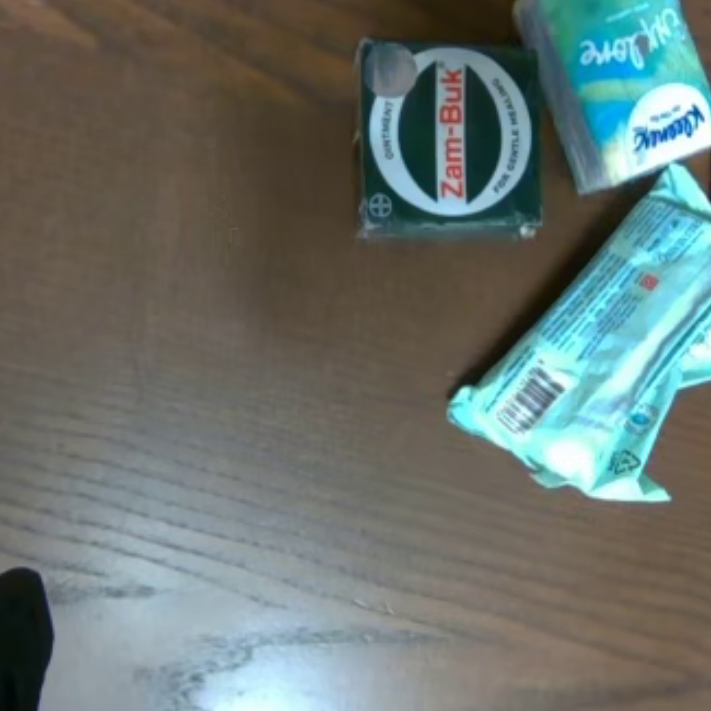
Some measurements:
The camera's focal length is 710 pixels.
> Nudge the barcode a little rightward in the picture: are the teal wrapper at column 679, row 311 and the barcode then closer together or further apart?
closer together
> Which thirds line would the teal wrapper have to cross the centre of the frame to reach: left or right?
left
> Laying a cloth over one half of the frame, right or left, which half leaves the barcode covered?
right
